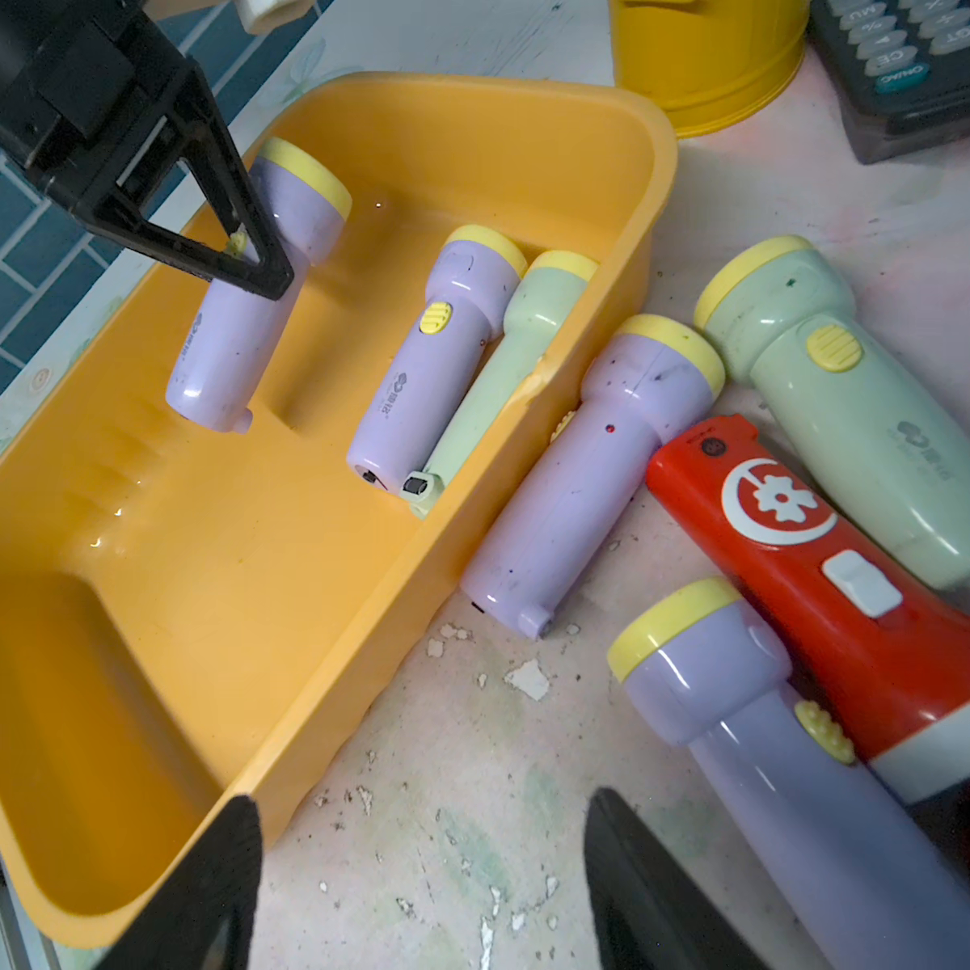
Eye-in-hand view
Measured horizontally, which side edge of the photo is a longer distance from the lilac flashlight: left or right?
1. right
2. left
1
Would the lilac flashlight survive a crop that discards everything to the right of the gripper?
1. yes
2. no
1
